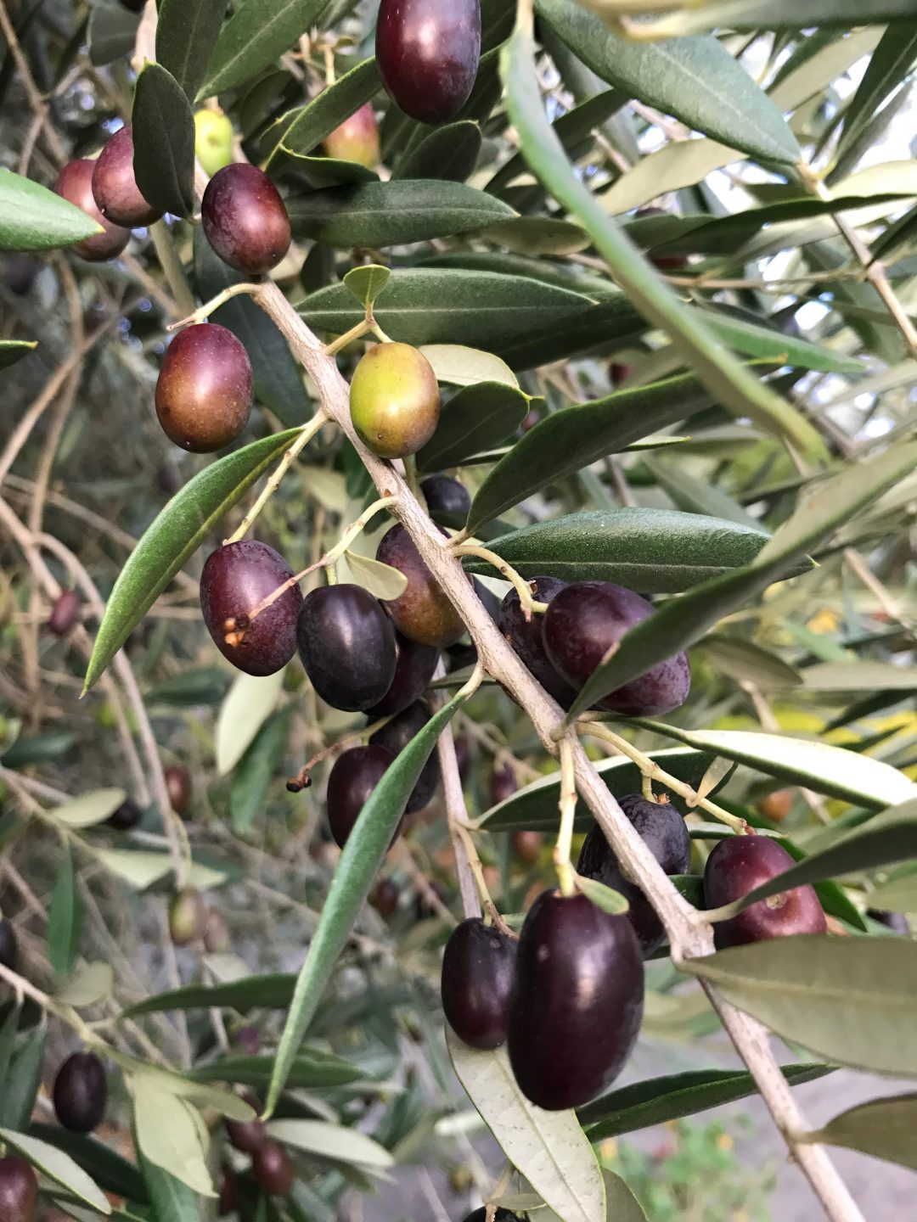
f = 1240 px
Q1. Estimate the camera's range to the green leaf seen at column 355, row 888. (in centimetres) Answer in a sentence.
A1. Seen from the camera, the green leaf seen at column 355, row 888 lies at a depth of 14.6 cm.

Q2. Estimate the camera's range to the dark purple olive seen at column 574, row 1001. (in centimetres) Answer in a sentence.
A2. Seen from the camera, the dark purple olive seen at column 574, row 1001 lies at a depth of 13.5 cm.

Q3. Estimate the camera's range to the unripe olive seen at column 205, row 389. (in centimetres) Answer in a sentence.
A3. Seen from the camera, the unripe olive seen at column 205, row 389 lies at a depth of 18.8 cm.

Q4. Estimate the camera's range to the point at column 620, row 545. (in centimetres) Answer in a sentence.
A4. Seen from the camera, the point at column 620, row 545 lies at a depth of 17.4 cm.

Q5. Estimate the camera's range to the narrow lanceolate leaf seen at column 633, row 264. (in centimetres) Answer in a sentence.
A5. Seen from the camera, the narrow lanceolate leaf seen at column 633, row 264 lies at a depth of 10.8 cm.

